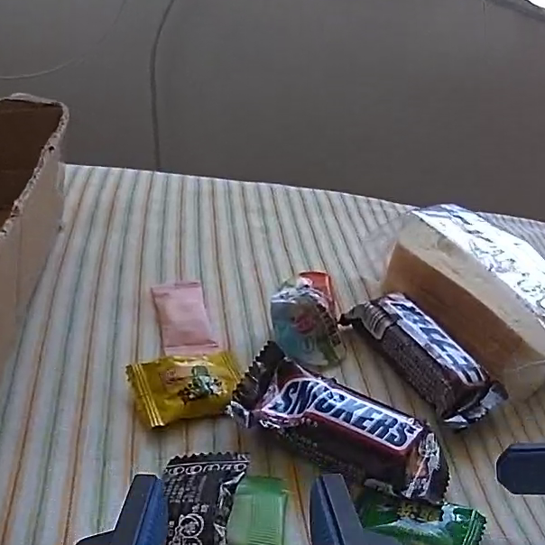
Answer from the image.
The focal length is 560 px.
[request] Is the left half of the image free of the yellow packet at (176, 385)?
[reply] No.
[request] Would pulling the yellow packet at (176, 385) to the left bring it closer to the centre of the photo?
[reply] No.
